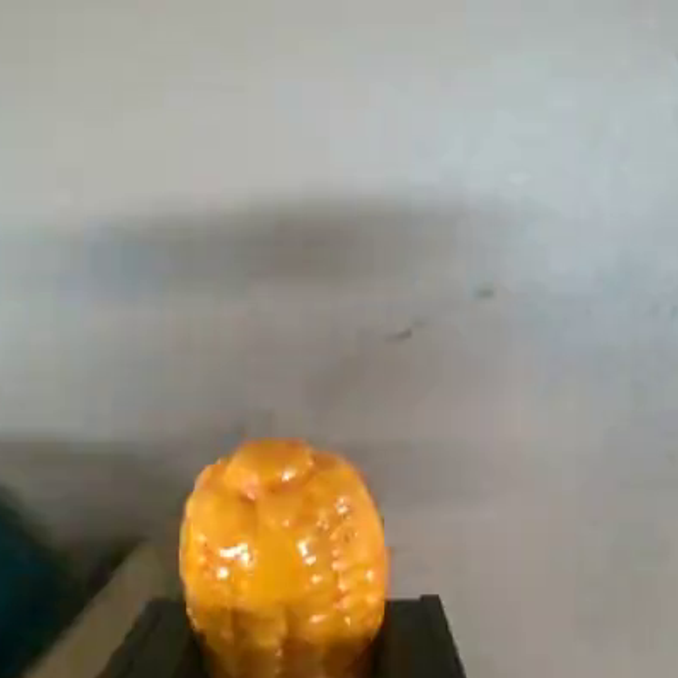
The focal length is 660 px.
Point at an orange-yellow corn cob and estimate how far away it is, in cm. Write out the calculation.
Location: (282, 530)
Opposite edges: (197, 631), (378, 629)
Size in the image = √((378 − 197)² + (631 − 629)²) = 181 px
Actual size ≈ 3.4 cm
Depth = focal length × actual size ÷ size in the image = 660 × 3.4 ÷ 181 = 12.4 cm
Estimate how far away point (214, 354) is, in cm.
28.0
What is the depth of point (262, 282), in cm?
27.0
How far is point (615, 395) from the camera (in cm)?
26.7
